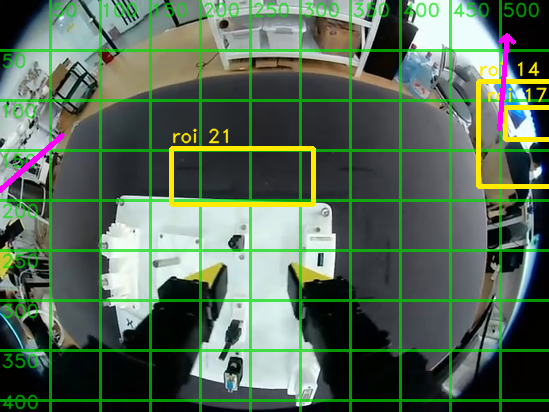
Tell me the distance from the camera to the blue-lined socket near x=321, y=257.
Approx. 16 cm.

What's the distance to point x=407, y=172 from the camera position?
Approx. 20 cm.

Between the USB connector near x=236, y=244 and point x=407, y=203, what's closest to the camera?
The USB connector near x=236, y=244.

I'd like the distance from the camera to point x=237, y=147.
Approx. 22 cm.

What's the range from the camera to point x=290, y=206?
Approx. 19 cm.

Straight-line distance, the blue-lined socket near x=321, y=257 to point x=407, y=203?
Approx. 15 cm.

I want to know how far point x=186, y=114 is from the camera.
Approx. 24 cm.

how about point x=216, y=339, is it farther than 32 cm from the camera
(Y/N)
N.

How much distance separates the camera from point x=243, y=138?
Approx. 23 cm.

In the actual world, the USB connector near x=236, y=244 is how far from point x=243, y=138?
Approx. 14 cm.

